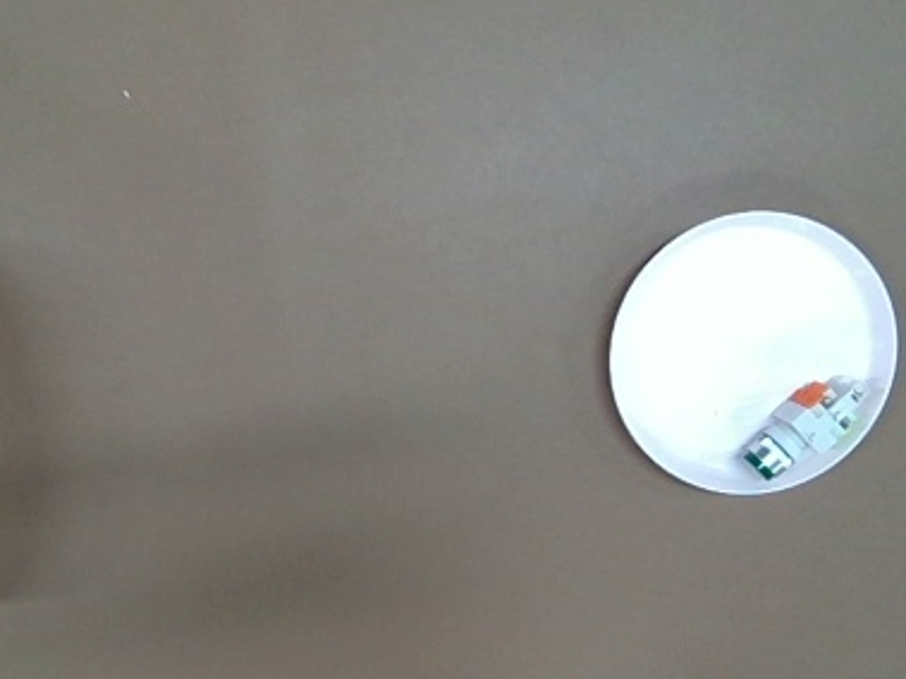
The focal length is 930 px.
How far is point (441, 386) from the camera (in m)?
0.633
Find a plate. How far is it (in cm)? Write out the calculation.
Position in the image: (761, 304)
Edges: (610, 352), (897, 352)
Size in the image = 897 - 610 = 287 px
True size ~ 18.6 cm
Depth = focal length * true size / size in the image = 930 * 18.6 / 287 = 60.3 cm
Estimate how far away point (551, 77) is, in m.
0.595
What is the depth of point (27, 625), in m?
0.680
